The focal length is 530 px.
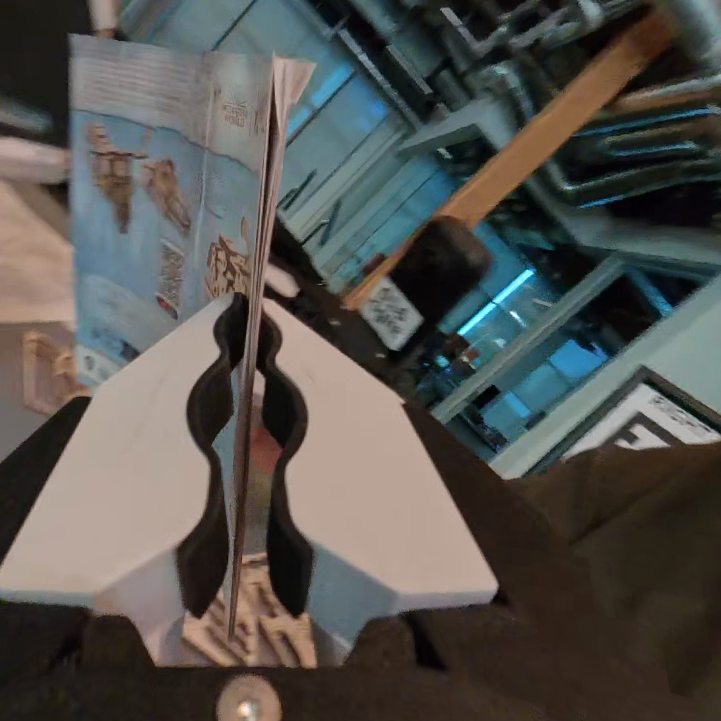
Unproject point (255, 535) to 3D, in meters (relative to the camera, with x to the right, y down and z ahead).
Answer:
(-0.090, 0.145, 0.433)

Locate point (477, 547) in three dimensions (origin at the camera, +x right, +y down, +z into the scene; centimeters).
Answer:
(1.4, 2.4, 7.5)

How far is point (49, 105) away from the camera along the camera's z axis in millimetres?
231

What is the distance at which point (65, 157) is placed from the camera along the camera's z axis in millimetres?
247

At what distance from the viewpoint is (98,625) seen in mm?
56

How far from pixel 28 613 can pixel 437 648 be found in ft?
0.15

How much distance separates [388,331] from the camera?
0.34 meters

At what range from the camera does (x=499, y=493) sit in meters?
0.08

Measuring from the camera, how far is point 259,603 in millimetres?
381

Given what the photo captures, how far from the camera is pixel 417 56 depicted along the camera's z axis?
508.9 centimetres

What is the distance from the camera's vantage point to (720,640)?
44.6cm

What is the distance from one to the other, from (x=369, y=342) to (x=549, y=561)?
0.26 meters

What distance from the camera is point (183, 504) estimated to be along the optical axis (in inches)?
2.84

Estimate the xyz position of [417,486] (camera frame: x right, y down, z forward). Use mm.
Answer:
(7, 19, 82)
